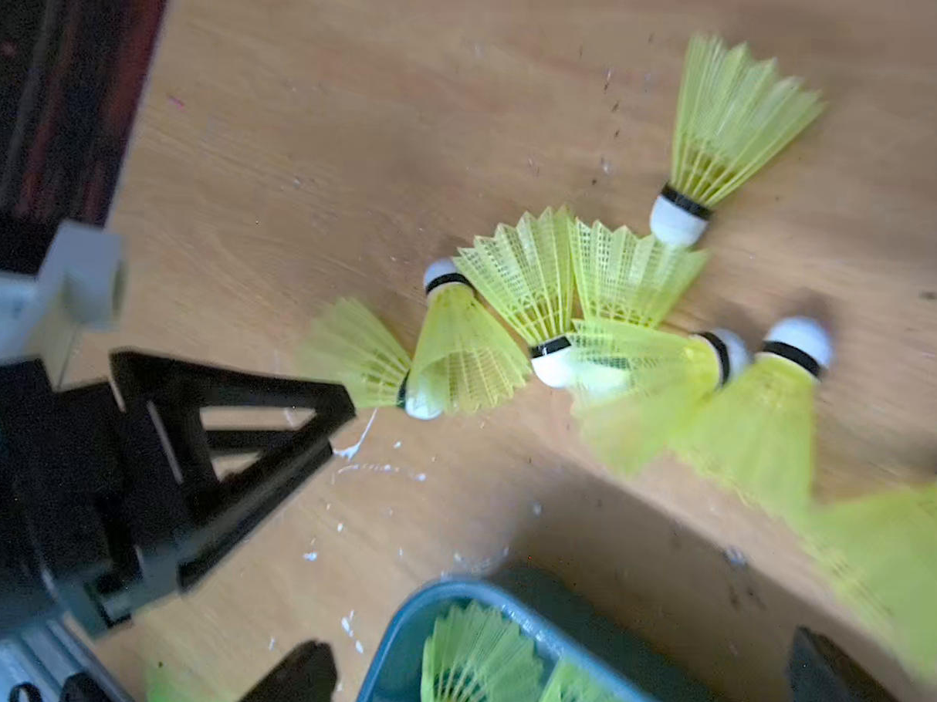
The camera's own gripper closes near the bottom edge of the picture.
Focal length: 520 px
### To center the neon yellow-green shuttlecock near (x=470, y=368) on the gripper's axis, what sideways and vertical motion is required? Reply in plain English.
Go 0.040 metres left and 0.033 metres down.

